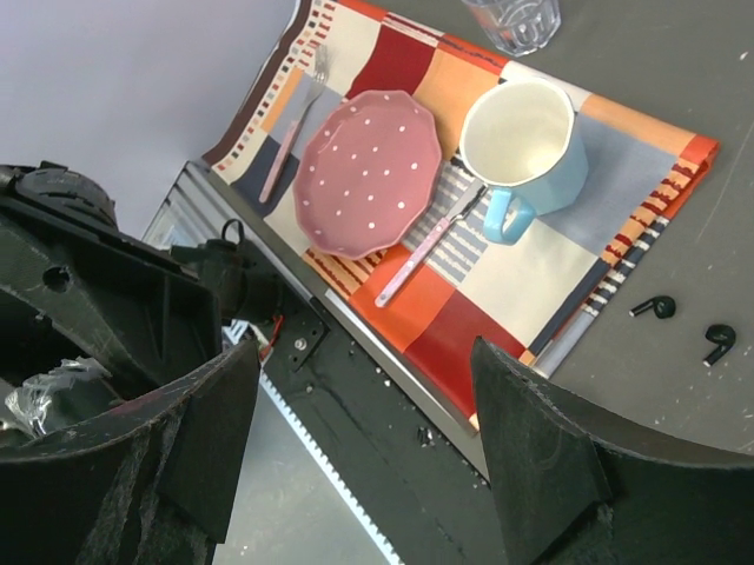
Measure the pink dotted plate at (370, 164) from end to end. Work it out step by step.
Actual size ≈ 19.1 cm
Endpoints: (313, 242), (422, 108)
Size in the image = √((422 − 313)² + (242 − 108)²) = 173 px
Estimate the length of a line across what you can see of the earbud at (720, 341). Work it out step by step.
Actual size ≈ 2.6 cm
Endpoints: (719, 360), (721, 324)
Size in the image = √((721 − 719)² + (360 − 324)²) = 36 px
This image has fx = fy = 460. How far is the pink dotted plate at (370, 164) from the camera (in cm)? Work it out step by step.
Depth = focal length × actual size ÷ size in the image = 460 × 19.1 ÷ 173 = 50.8 cm
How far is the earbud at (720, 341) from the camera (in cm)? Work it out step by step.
Depth = focal length × actual size ÷ size in the image = 460 × 2.6 ÷ 36 = 33.2 cm
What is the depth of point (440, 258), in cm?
46.8
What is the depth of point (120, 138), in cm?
63.9
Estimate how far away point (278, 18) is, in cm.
66.7
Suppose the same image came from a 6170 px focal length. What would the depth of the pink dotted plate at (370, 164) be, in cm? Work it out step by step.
Depth = focal length × actual size ÷ size in the image = 6170 × 19.1 ÷ 173 = 681.2 cm
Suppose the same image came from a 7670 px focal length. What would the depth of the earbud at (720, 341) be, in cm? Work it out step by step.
Depth = focal length × actual size ÷ size in the image = 7670 × 2.6 ÷ 36 = 553.9 cm
